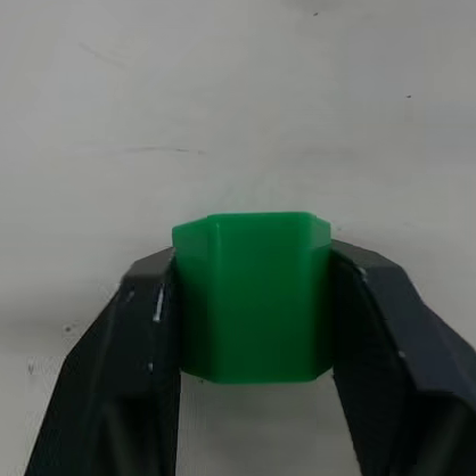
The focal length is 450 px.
estimated depth of the green block - 7.8 cm
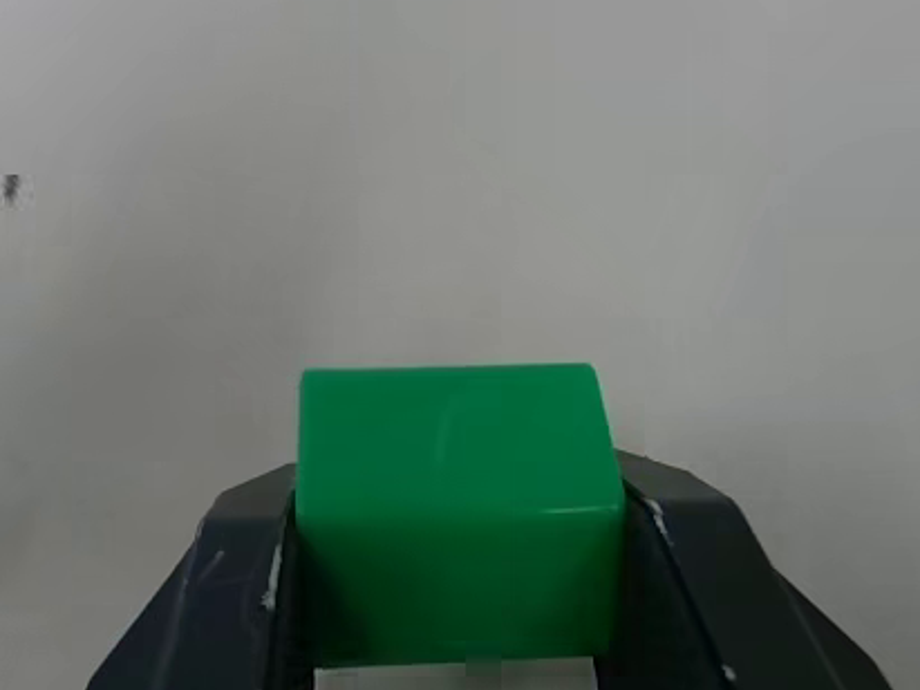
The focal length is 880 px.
estimated depth of the green block - 7.6 cm
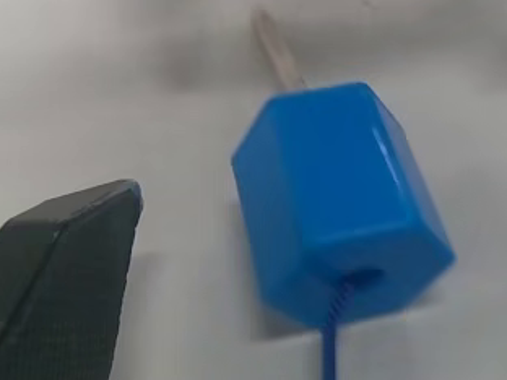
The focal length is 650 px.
estimated depth of the blue block - 9.4 cm
